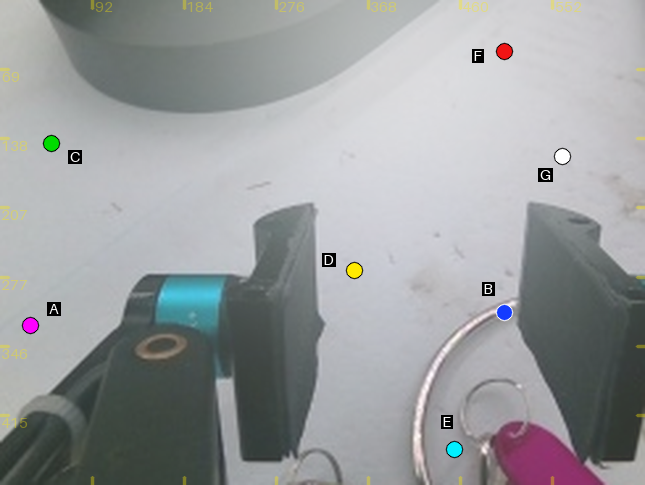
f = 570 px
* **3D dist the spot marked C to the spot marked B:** 17.8cm.
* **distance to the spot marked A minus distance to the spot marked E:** 3.7cm.
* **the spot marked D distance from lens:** 17.4cm.
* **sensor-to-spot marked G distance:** 19.2cm.
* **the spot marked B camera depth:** 15.9cm.
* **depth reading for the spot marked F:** 23.1cm.
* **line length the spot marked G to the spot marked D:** 8.5cm.
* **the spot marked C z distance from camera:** 22.5cm.
